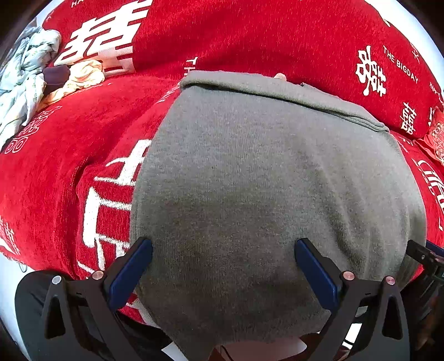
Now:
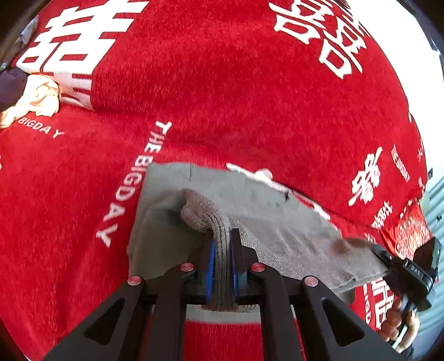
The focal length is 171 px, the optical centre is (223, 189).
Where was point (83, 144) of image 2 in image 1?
[134, 81]
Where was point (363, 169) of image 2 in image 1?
[361, 62]
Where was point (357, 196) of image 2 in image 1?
[368, 86]
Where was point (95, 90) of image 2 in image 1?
[136, 51]
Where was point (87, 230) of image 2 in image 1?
[146, 103]
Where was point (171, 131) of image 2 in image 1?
[198, 61]
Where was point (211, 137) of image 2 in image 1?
[228, 55]
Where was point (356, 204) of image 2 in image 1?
[372, 94]
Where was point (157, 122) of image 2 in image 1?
[187, 60]
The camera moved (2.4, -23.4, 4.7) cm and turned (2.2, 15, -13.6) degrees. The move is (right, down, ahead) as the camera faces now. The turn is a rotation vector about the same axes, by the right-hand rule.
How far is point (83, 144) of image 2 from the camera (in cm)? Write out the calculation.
Same point in image 1: (134, 81)
Lens distortion: too large to triangulate
Estimated depth: about 23.1 cm
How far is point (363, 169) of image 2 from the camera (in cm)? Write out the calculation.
Same point in image 1: (361, 62)
Lens distortion: too large to triangulate
Estimated depth: about 37.4 cm
